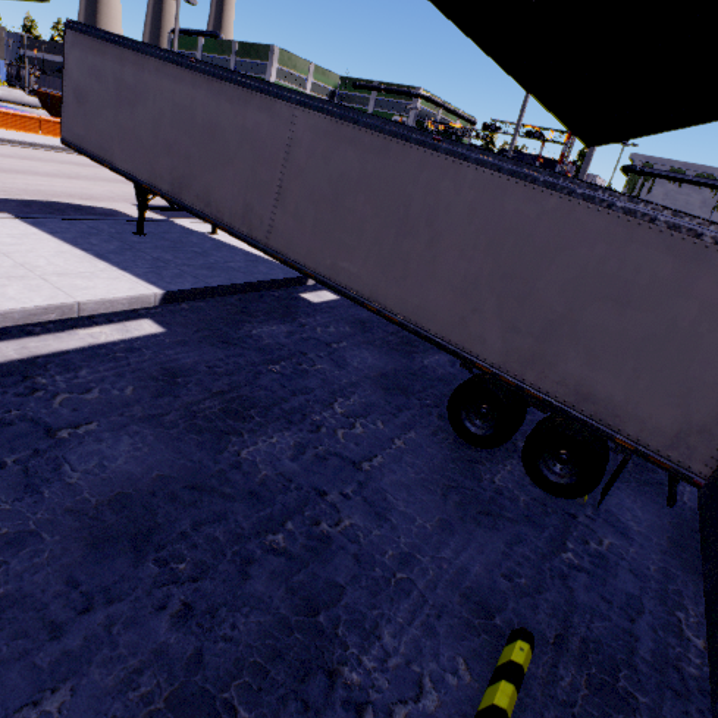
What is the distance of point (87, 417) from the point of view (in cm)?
561

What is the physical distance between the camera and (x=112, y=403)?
5.97 meters

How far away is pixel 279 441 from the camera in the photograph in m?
6.20

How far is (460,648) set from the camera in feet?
14.2

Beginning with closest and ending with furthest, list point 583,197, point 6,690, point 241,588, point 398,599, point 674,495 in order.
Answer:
point 6,690
point 241,588
point 398,599
point 583,197
point 674,495

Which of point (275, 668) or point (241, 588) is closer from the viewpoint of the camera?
point (275, 668)

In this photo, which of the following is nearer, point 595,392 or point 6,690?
point 6,690

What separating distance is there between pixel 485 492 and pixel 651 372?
2.58m

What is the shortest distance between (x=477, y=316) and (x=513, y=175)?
1959mm

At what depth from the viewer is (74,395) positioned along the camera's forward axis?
589 centimetres

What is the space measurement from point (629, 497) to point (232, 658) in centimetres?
628

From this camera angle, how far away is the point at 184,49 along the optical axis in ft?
249

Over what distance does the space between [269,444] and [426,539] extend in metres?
2.24

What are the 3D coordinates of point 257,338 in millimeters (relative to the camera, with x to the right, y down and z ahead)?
(-1858, -407, 8653)

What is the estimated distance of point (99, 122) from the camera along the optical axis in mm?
10851

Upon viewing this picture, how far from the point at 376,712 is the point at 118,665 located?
1920mm

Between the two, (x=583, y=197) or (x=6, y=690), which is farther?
(x=583, y=197)

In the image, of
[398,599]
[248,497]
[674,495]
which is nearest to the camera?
[398,599]

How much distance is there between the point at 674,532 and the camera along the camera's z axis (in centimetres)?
684

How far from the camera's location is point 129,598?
12.9ft

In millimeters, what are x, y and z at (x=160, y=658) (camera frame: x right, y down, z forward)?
(-1460, 2195, 3602)

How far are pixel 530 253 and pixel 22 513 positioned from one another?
6264 mm

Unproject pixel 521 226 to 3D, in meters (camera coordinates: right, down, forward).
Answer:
(2.17, -1.78, 6.15)
